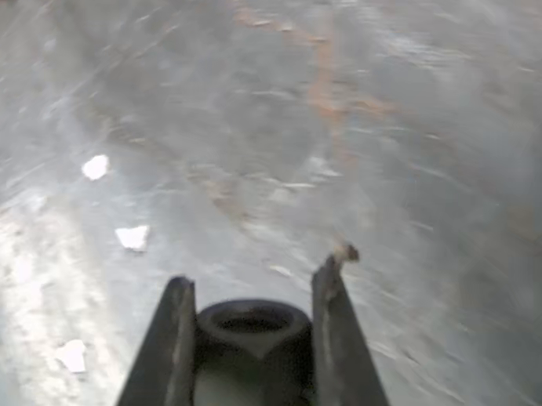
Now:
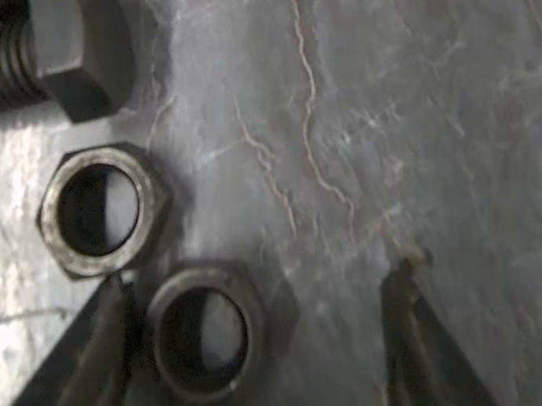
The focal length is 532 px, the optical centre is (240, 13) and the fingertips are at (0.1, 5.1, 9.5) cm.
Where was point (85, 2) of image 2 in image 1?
out of view
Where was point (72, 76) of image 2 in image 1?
out of view
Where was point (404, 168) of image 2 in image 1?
[13, 182]
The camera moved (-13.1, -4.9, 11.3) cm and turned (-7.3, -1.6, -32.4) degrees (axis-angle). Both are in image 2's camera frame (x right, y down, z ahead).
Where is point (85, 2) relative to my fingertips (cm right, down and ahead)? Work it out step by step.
In image 1: out of view, so can't triangulate
Depth: about 9.3 cm
Right of the camera = (x - centre x) * depth / focal length = (85 - 240) * 9.3 / 532 = -2.7 cm
Down from the camera = (y - centre y) * depth / focal length = (2 - 13) * 9.3 / 532 = -0.2 cm
Offset = (right, down, depth) - fingertips = (-2.7, -0.2, 9.3) - (0.1, 5.1, 9.5) = (-2.8, -5.3, -0.2) cm
Would closing now pinch that exact spot? no
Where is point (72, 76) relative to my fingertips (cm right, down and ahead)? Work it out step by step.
In image 1: out of view, so can't triangulate
Depth: about 8.9 cm
Right of the camera = (x - centre x) * depth / focal length = (72 - 240) * 8.9 / 532 = -2.8 cm
Down from the camera = (y - centre y) * depth / focal length = (76 - 13) * 8.9 / 532 = 1.1 cm
Offset = (right, down, depth) - fingertips = (-2.8, 1.1, 8.9) - (0.1, 5.1, 9.5) = (-2.9, -4.0, -0.6) cm
Would closing now pinch that exact spot? no
